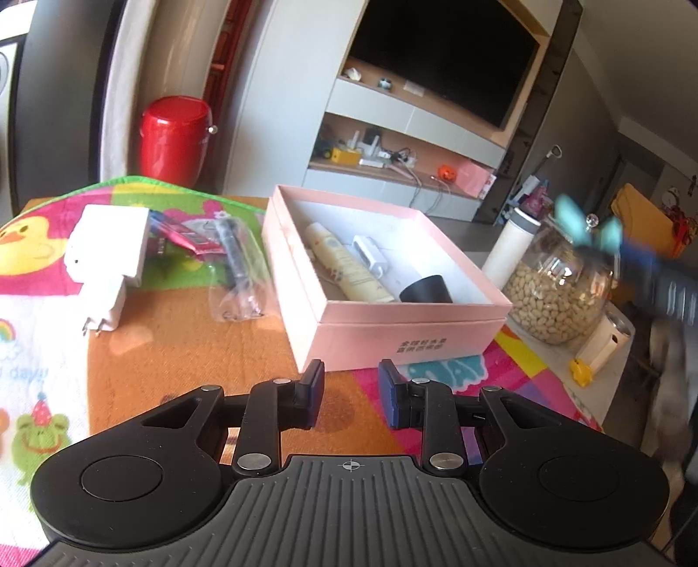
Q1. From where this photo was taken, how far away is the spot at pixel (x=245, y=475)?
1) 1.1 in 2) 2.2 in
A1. 2) 2.2 in

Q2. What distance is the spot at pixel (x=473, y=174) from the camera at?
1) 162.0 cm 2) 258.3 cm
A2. 2) 258.3 cm

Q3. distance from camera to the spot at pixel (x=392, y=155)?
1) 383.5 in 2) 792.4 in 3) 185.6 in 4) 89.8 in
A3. 4) 89.8 in

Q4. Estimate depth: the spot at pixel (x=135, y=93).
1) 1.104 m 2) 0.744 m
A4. 2) 0.744 m

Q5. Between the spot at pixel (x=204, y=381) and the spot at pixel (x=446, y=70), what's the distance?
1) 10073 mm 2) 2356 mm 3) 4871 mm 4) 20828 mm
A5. 2) 2356 mm

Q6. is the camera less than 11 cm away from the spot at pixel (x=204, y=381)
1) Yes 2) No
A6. 2) No

